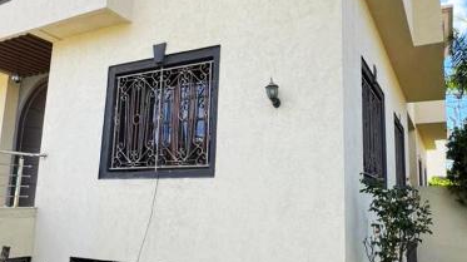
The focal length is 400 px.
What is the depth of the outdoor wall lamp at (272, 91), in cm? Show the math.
Edges: (270, 78), (277, 108)
True size: about 37.1 cm
Apparent size = sqrt((277 - 270)^2 + (108 - 78)^2) = 31 px
Depth = focal length * true size / apparent size = 400 * 37.1 / 31 = 478.7 cm
